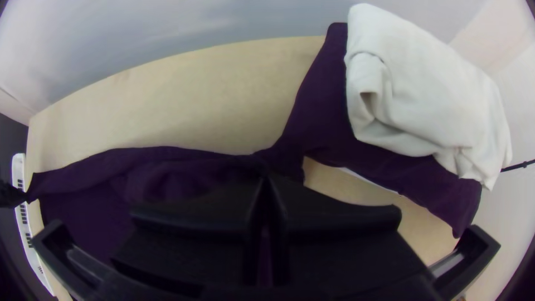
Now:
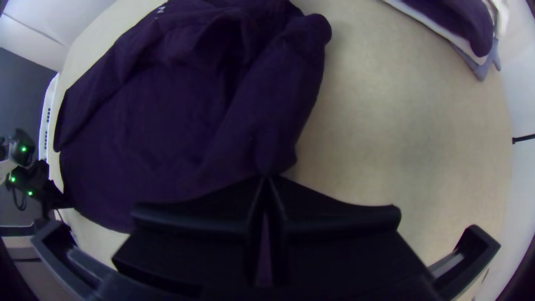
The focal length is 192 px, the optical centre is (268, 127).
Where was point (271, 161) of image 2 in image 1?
moved
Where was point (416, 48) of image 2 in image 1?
[408, 227]
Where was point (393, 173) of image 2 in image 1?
out of view
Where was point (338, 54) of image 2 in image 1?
hidden
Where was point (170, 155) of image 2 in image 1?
out of view
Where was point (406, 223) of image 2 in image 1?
out of view
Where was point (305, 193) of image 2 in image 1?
on the gripper
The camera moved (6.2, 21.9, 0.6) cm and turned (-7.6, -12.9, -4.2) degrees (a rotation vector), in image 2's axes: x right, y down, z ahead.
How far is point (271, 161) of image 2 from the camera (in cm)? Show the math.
Match in image 1: it moved, so can't triangulate
Estimated depth ≈ 11.5 cm
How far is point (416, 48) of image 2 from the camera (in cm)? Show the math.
Match in image 1: (408, 227)
Lens distortion: too large to triangulate
Estimated depth ≈ 15.0 cm
